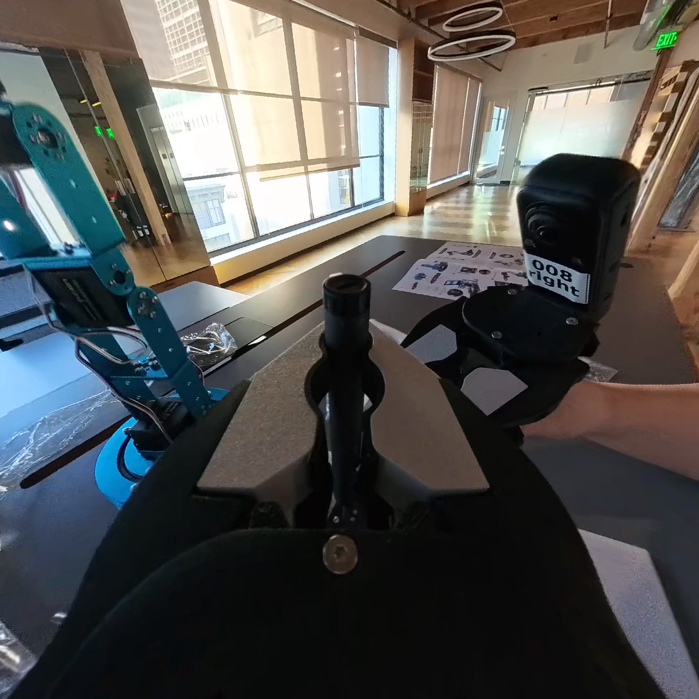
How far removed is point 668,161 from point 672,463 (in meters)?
4.896

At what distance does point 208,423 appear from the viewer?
0.080m

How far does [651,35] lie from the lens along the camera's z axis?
15.720 feet

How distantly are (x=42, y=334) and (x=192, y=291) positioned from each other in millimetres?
862

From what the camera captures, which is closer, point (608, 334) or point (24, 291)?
point (608, 334)

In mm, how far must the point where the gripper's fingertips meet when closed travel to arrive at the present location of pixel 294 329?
411

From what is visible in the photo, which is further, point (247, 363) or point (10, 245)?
point (247, 363)

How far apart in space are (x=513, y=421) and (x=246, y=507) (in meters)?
0.136

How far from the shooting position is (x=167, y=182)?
2.480 m

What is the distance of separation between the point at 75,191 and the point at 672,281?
14.541 ft

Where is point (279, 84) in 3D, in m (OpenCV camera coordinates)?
(-0.902, -3.411, 3.776)

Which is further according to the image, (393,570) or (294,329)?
(294,329)

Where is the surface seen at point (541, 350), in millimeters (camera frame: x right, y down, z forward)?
(108, 1, 165)

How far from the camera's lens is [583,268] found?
15.0 centimetres

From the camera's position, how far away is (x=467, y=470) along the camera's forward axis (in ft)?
0.222

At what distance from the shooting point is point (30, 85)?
5.900 feet

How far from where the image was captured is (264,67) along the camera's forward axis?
3571 millimetres

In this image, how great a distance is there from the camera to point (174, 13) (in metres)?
2.714

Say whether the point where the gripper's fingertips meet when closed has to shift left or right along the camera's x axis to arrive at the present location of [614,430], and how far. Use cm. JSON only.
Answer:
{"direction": "right", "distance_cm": 19.8}

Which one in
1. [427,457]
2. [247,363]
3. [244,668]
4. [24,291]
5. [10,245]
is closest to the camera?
[244,668]

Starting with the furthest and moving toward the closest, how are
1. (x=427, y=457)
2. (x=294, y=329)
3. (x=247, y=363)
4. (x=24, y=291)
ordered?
1. (x=24, y=291)
2. (x=294, y=329)
3. (x=247, y=363)
4. (x=427, y=457)

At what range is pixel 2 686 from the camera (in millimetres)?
185

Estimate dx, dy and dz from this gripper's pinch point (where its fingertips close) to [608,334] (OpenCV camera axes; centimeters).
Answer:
(41.4, -1.0, 31.4)

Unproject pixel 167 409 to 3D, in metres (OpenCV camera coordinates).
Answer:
(-0.151, 0.050, 0.243)

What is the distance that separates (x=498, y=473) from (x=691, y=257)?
3.079 meters

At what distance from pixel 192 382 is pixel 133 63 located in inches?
124.71

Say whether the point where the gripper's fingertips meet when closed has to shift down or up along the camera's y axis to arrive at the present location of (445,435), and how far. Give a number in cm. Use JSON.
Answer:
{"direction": "down", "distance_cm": 3.7}
